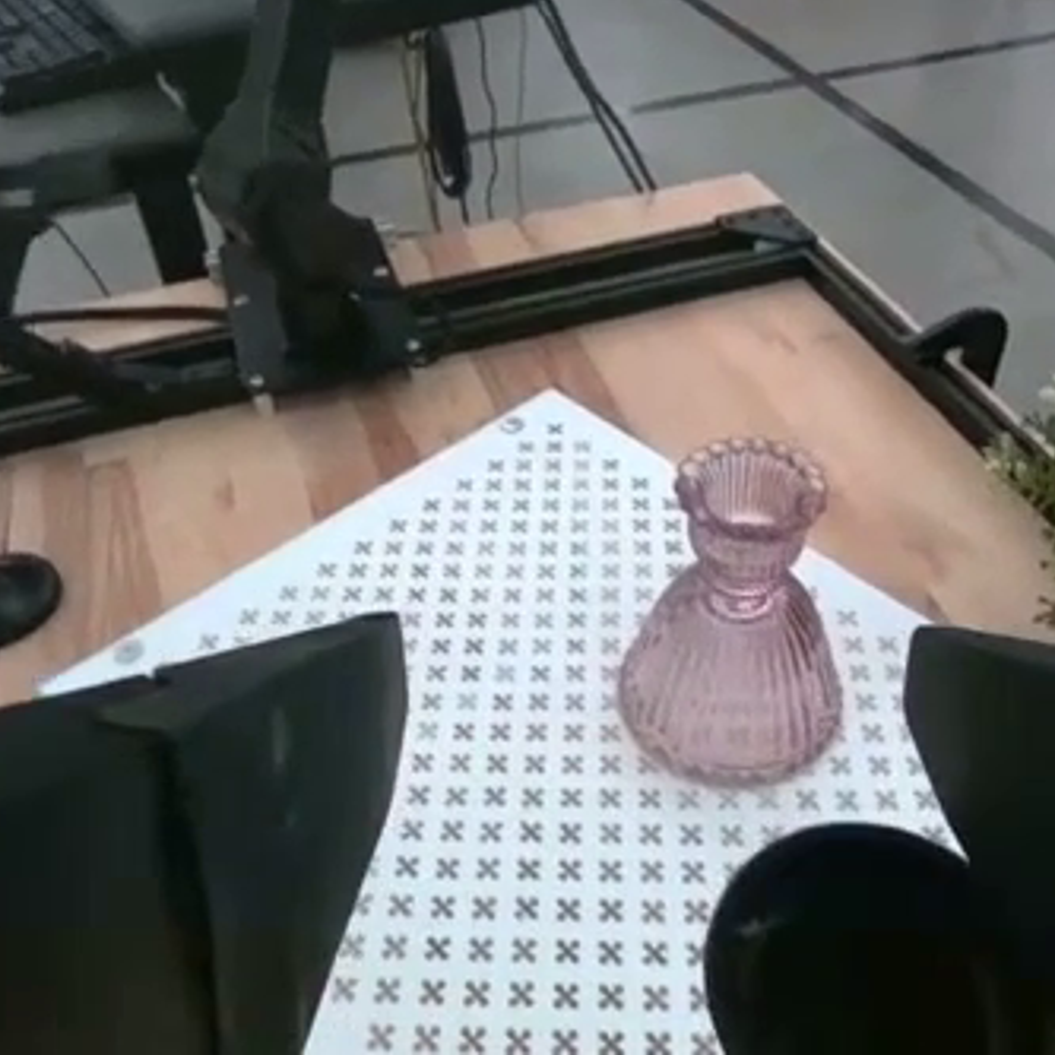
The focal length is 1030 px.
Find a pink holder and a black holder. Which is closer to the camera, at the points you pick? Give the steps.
Pink holder: at (730, 628), depth ≈ 28.2 cm
Black holder: at (847, 936), depth ≈ 10.2 cm
Compare the depths: 10.2 < 28.2
Answer: black holder
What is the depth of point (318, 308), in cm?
70.1
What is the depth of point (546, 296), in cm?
77.9
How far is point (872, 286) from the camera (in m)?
0.77
